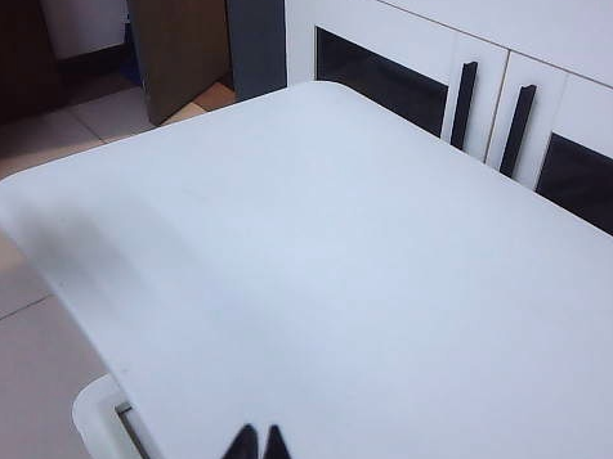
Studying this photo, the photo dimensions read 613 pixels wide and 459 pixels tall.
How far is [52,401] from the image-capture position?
4.134ft

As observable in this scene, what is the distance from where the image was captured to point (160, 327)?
18.47 inches

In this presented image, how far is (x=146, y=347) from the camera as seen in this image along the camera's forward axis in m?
0.453

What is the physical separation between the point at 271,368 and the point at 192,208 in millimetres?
213

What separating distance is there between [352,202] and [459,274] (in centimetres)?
13.6

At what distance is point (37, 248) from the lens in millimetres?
538

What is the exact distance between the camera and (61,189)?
24.05 inches

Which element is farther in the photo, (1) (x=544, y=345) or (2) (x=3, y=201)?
(2) (x=3, y=201)

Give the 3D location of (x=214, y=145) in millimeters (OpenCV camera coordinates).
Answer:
(-107, -98, 679)

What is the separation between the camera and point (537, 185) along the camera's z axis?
0.667 meters

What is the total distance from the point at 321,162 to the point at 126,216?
0.217 metres

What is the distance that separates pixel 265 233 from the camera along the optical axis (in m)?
0.559

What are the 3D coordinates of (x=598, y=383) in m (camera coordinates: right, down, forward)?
(0.213, 0.112, 0.432)

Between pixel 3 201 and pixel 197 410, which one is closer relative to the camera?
pixel 197 410

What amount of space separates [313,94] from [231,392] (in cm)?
47.2

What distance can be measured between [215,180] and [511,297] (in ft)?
1.049

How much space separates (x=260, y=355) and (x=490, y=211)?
0.930 feet

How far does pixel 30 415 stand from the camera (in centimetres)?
123.7

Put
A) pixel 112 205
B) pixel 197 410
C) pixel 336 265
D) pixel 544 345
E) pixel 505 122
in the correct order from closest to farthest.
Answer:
pixel 197 410
pixel 544 345
pixel 336 265
pixel 112 205
pixel 505 122

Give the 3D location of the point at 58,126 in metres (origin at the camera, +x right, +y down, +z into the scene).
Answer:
(-0.920, -0.383, 2.179)

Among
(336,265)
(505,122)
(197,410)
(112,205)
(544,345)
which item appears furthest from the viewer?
(505,122)

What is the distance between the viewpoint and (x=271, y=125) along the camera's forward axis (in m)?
0.718
